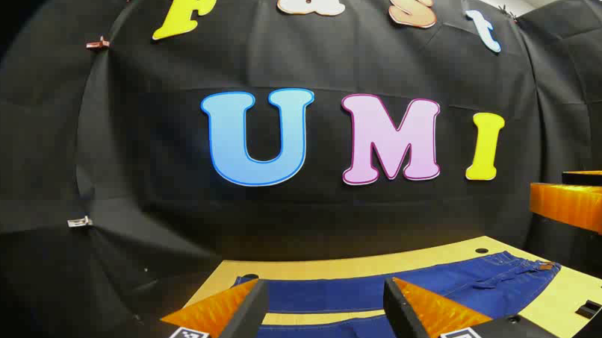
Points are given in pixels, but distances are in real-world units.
Q: Tell me the distance between the spot at (389, 132) and the spot at (388, 144). A rough figure will do.
A: ~4 cm
Q: At what distance from the camera does the spot at (228, 301) appear? A rough figure will do.
A: ~11 cm
Q: Camera distance of the spot at (389, 132)? A rough figure will do.
A: ~69 cm
Q: What distance is the spot at (509, 268) from the camera at? A rough figure will do.
A: ~49 cm
